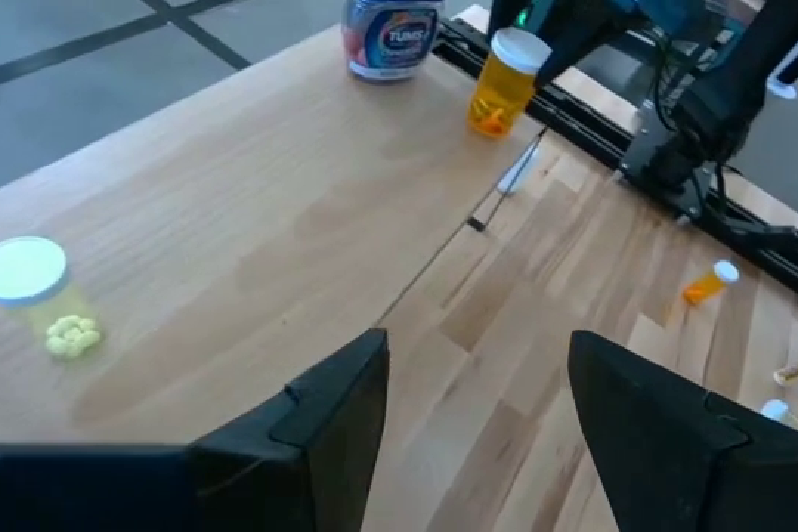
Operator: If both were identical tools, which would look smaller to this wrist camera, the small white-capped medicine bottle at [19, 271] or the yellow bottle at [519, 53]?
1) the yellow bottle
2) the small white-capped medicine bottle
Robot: 1)
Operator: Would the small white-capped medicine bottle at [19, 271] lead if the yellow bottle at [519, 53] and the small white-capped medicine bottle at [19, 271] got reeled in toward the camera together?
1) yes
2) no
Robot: 1)
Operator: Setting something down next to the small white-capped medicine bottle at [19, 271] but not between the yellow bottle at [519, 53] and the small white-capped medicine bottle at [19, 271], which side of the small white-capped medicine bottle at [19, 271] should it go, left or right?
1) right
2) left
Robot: 2)
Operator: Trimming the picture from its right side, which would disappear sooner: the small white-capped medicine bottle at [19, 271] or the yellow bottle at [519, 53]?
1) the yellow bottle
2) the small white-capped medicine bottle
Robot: 1)
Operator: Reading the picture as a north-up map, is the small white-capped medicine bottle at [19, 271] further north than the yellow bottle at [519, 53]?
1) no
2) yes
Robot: 1)
